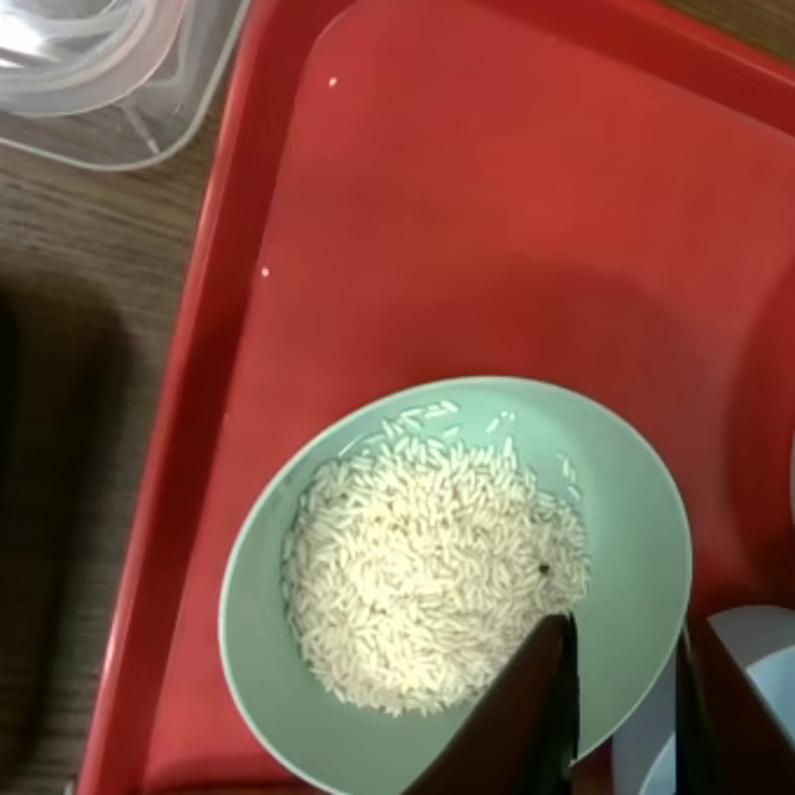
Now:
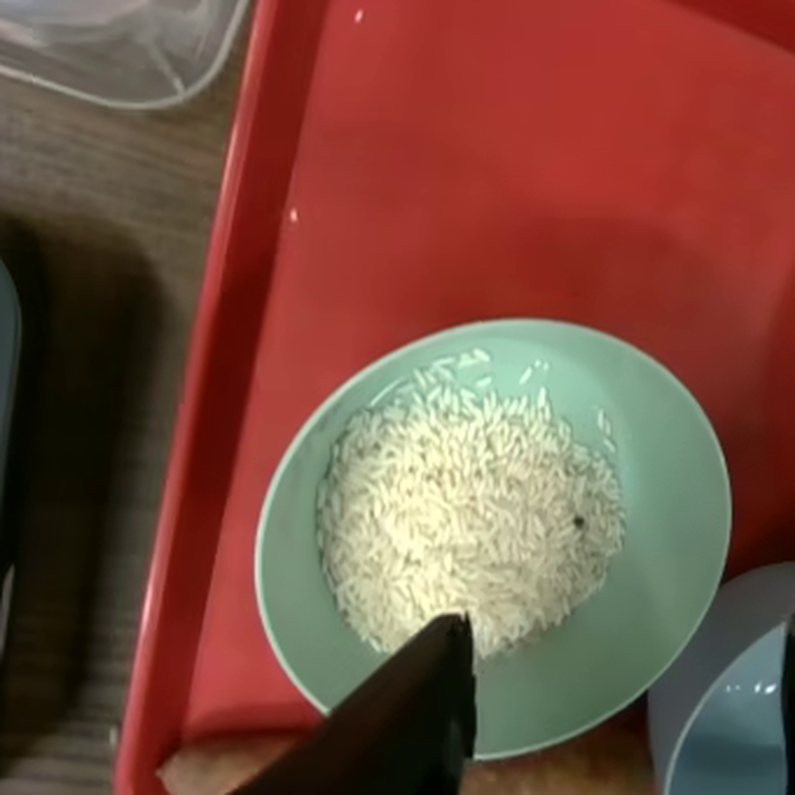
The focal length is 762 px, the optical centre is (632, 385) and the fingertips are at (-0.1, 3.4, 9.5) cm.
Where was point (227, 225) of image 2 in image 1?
[200, 281]
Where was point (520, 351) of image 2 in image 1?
[487, 403]
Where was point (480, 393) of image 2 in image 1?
[447, 443]
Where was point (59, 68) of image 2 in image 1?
[36, 131]
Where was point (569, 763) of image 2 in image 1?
out of view
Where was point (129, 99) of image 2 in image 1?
[105, 162]
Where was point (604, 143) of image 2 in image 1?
[571, 202]
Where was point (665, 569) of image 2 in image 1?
[628, 614]
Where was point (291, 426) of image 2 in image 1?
[258, 480]
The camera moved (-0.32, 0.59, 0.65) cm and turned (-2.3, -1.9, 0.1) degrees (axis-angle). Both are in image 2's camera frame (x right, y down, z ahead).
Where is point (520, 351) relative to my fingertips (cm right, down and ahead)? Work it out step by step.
Match in image 1: (487, 403)
Lens distortion: small
With the camera's turn undone = (487, 403) rotated by (2.3, 1.9, -0.1) degrees = (513, 373)
Disparity in y = 373 - 351 = 22 px
Pixels from centre = 373 - 385 = -12 px
Depth = (focal length * move down - pixels from centre * move ahead) / disparity = (762 * 0.59 - (-12) * 0.65) / 22 = (449.58 - (-7.8)) / 22 = 457.38 / 22 = 20.8 cm
Right of the camera = (x - centre x) * depth / focal length = (520 - 632) * 20.8 / 762 = -3.1 cm
Down from the camera = (y - centre y) * depth / focal length = (351 - 385) * 20.8 / 762 = -0.9 cm
Offset = (right, down, depth) - fingertips = (-3.1, -0.9, 20.8) - (-0.1, 3.4, 9.5) = (-3.0, -4.3, 11.3) cm
Would the fingertips close on that exact spot? no
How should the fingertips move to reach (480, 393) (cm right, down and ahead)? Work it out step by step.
Match in image 1: (447, 443)
Lens distortion: small
With the camera's turn undone = (447, 443) rotated by (2.3, 1.9, -0.1) degrees = (474, 412)
Disparity in y = 412 - 393 = 19 px
Pixels from centre = 412 - 385 = 27 px
Depth = (focal length * move down - pixels from centre * move ahead) / disparity = (762 * 0.59 - 27 * 0.65) / 19 = (449.58 - 17.55) / 19 = 432.03 / 19 = 22.7 cm
Right of the camera = (x - centre x) * depth / focal length = (480 - 632) * 22.7 / 762 = -4.5 cm
Down from the camera = (y - centre y) * depth / focal length = (393 - 385) * 22.7 / 762 = 0.2 cm
Offset = (right, down, depth) - fingertips = (-4.5, 0.2, 22.7) - (-0.1, 3.4, 9.5) = (-4.4, -3.2, 13.2) cm
Would the fingertips close on that exact spot? no
